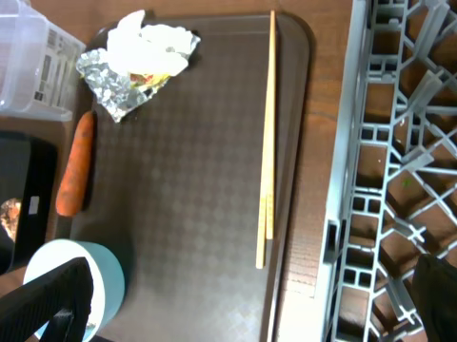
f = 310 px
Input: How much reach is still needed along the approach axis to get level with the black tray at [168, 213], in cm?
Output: 23.5 centimetres
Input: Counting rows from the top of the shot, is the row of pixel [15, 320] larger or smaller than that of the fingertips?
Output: Larger
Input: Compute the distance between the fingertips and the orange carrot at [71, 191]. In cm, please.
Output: 36.2 centimetres
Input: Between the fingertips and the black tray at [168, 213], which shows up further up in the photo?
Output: The black tray at [168, 213]
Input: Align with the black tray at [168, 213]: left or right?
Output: Left
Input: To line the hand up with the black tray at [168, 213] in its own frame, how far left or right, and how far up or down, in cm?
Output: Left: 10.3 centimetres and down: 12.6 centimetres
